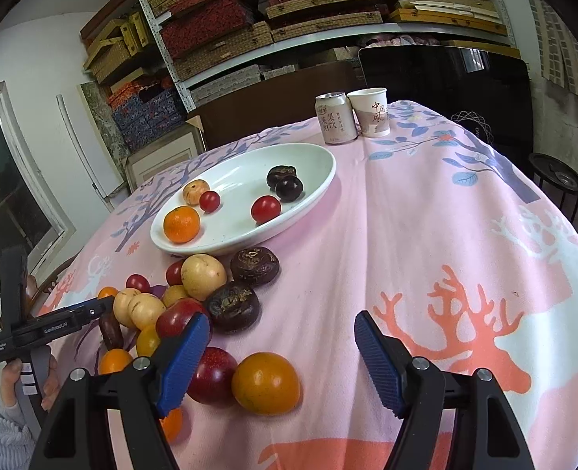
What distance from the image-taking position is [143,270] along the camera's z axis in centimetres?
28.5

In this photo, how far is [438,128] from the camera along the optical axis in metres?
0.330

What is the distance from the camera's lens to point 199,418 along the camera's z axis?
0.120 meters

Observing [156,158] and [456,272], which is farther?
[156,158]

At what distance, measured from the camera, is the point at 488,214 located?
0.168 metres

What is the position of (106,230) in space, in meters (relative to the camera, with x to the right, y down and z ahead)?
(-0.444, -0.019, 0.472)

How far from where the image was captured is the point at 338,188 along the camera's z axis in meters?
0.289

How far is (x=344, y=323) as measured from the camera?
151 millimetres

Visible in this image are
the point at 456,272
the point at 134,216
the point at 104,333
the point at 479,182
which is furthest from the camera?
the point at 134,216

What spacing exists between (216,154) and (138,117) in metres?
1.171

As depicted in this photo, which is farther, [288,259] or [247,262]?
[288,259]

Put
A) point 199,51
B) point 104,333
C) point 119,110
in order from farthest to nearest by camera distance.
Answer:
1. point 119,110
2. point 199,51
3. point 104,333

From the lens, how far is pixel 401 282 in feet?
0.519

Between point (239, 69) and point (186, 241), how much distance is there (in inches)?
47.18

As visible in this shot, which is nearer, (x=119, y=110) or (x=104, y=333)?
(x=104, y=333)

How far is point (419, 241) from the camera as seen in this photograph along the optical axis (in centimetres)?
17.9

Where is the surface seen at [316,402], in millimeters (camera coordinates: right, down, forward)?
(16, 95, 114)

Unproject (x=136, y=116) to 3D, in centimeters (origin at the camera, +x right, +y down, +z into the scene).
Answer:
(-99.4, -80.8, 122.7)

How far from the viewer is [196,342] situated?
0.094 metres

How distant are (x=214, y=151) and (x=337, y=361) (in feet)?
2.067

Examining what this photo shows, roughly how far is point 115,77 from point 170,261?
1.692m

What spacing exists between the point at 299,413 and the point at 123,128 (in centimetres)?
184.5

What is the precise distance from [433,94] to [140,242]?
1205mm
